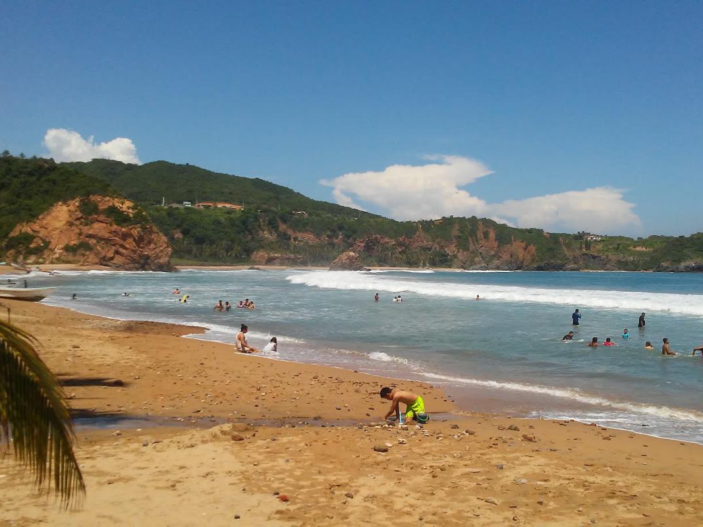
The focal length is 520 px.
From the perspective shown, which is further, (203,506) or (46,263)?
(46,263)

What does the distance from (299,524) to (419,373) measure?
861 cm

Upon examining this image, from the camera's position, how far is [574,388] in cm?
1139

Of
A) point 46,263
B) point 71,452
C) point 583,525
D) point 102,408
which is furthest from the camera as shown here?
point 46,263

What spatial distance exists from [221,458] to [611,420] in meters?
6.65

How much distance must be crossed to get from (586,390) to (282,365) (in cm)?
714

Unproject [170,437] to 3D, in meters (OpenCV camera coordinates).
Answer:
(-2.45, 2.36, 7.13)

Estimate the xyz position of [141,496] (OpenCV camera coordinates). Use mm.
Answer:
(-2057, 2289, 5171)

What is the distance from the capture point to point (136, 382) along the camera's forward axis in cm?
1055

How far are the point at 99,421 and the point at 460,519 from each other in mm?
5726

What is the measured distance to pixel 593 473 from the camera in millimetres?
5986

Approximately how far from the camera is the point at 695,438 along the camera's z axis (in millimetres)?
7790

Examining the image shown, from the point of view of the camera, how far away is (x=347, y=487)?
17.9ft

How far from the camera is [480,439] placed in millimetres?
7351

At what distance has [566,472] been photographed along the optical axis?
601cm

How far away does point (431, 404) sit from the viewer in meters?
9.72

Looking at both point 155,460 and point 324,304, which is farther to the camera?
point 324,304

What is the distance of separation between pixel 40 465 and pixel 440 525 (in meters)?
3.34

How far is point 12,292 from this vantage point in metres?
21.8

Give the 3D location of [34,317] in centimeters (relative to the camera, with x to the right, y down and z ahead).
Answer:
(-1227, 212, 2063)

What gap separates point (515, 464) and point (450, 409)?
10.5ft

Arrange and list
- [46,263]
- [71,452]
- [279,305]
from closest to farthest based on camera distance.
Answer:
[71,452] → [279,305] → [46,263]

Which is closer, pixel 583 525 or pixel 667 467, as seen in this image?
pixel 583 525
